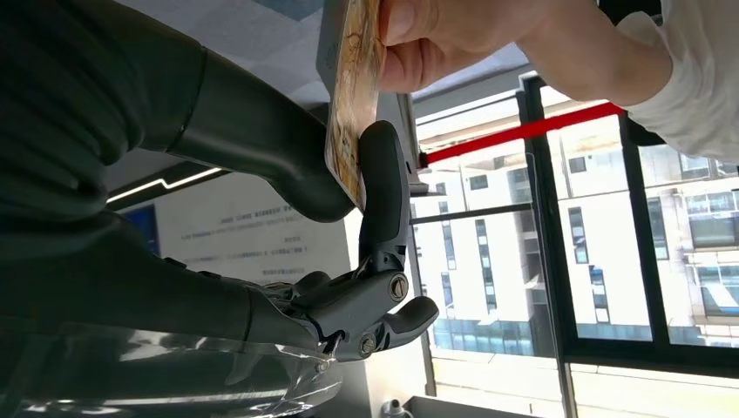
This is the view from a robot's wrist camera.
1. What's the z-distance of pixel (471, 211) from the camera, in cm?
385.8 centimeters
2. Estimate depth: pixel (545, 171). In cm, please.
339.1 centimeters
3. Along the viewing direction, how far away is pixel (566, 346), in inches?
128.5 inches
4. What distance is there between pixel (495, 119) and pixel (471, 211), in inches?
36.9 inches
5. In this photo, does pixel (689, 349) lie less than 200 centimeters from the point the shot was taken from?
no
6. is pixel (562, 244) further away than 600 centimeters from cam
no
